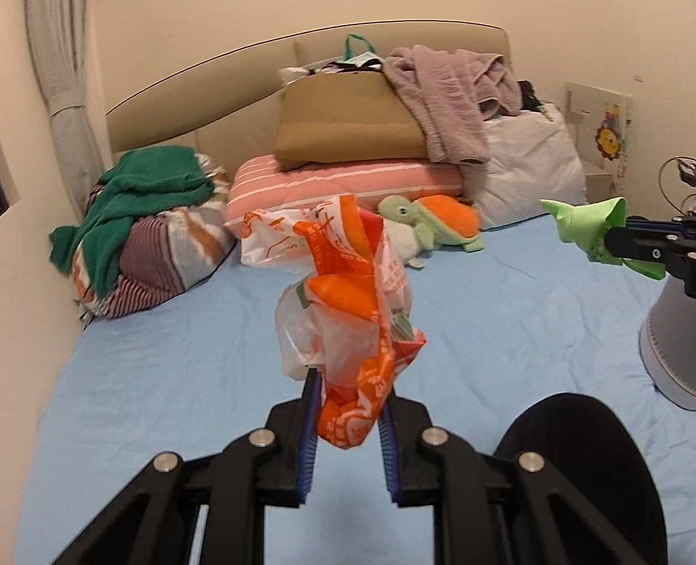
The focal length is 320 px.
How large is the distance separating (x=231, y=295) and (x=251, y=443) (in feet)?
2.324

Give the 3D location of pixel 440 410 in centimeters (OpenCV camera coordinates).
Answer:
(13.2, 18.1, 41.2)

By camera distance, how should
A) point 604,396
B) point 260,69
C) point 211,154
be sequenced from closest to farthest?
point 604,396, point 260,69, point 211,154

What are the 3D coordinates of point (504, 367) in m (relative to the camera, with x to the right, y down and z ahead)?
(0.248, 0.133, 0.446)

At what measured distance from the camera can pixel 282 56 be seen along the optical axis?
0.915 metres

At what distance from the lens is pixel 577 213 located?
0.154 meters

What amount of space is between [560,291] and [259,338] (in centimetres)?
62.3

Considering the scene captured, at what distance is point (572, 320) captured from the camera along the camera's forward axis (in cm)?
48.9

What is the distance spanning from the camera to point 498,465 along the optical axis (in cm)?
6.5

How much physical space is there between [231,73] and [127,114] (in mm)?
463

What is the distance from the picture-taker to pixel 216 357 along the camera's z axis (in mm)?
578

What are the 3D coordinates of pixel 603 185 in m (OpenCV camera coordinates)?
(1.210, -0.483, 1.095)

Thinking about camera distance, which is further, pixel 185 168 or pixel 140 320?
pixel 185 168

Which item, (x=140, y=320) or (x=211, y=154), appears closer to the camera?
(x=140, y=320)

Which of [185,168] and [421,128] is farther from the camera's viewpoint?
[185,168]

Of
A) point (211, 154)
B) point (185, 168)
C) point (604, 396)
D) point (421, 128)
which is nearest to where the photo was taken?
point (604, 396)

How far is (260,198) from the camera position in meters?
0.717

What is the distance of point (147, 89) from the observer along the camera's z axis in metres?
0.894

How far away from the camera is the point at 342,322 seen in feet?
0.298

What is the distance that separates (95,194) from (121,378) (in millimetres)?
658

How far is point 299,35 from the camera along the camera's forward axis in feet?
2.949

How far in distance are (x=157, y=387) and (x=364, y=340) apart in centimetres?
62.1

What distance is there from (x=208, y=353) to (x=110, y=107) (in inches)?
46.43
